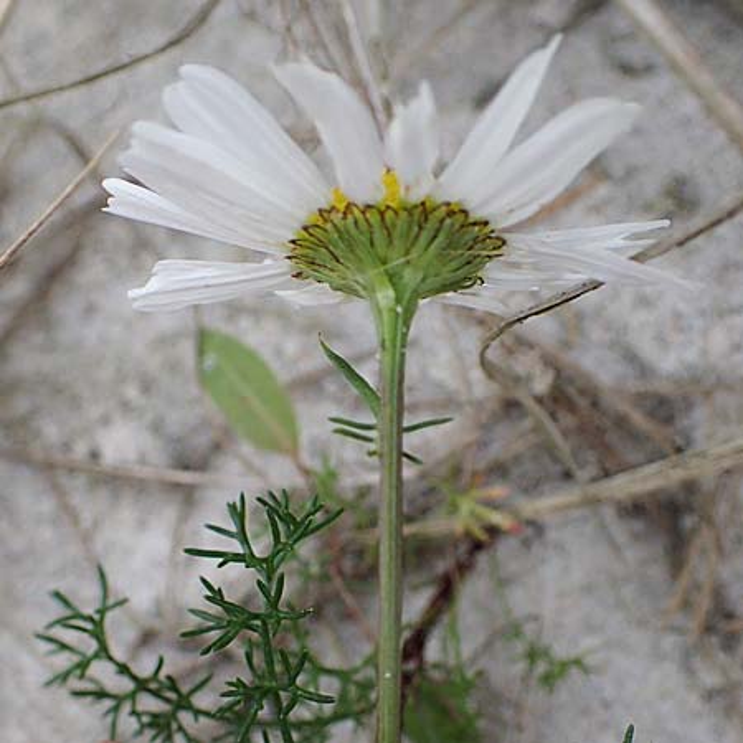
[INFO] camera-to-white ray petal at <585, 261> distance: 12.5cm
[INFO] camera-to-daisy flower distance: 12.7cm
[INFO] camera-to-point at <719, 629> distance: 18.6cm
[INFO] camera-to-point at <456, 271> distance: 13.2cm
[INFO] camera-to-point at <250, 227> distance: 13.0cm
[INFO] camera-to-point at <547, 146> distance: 11.9cm
